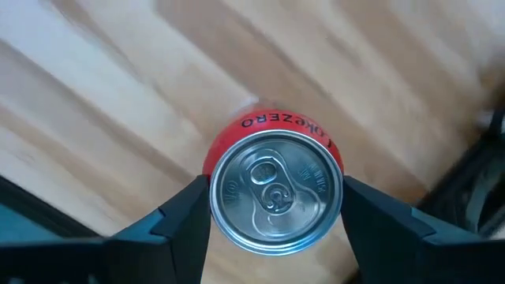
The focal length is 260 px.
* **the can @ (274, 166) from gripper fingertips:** 0.5 in.
